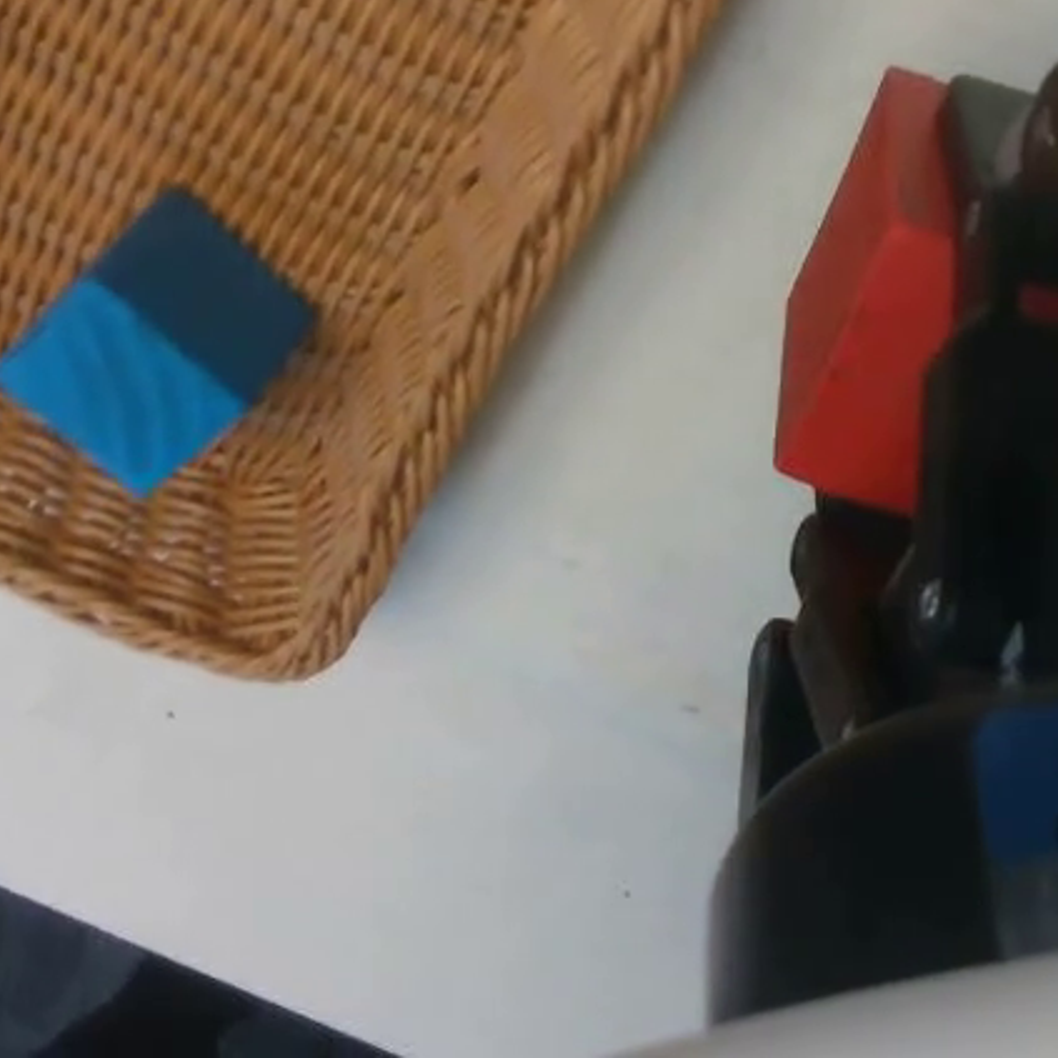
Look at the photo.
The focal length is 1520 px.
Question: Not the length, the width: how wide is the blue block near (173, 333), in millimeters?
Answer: 67 mm

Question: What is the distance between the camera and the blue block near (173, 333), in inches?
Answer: 14.6 in

